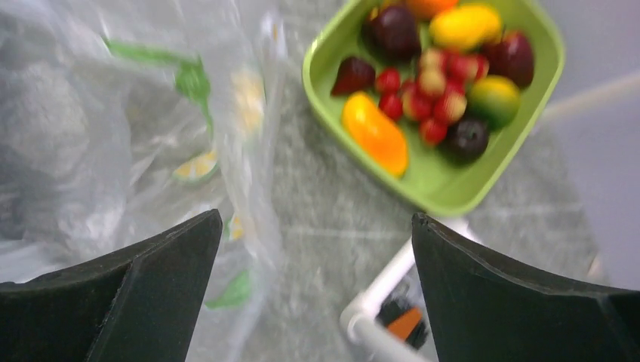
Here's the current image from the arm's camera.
To have a horizontal scan of the image reach the red fruit at x=356, y=72 before the green-yellow fruit at x=494, y=93, should it begin at the left or right edge?

Left.

After a horizontal flip of the picture, which one should I tell a viewer is the rightmost, the red fruit at x=356, y=72 or the green-yellow fruit at x=494, y=93?

The red fruit.

